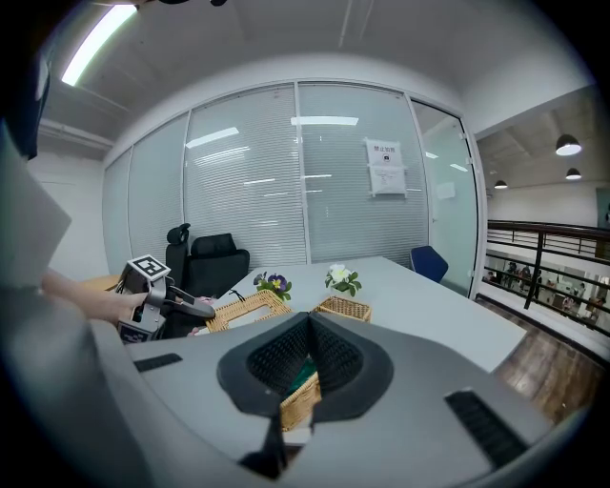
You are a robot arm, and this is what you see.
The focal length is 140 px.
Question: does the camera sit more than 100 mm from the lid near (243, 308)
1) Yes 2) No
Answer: 1)

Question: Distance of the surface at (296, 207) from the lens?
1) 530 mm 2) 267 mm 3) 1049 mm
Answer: 3)

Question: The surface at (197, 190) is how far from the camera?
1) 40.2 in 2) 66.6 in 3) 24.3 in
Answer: 1)

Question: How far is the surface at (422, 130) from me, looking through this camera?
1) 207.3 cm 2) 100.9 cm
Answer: 2)

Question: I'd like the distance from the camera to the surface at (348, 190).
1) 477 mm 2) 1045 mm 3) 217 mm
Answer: 2)

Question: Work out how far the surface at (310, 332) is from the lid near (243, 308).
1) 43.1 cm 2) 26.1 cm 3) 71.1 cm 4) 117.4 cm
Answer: 2)

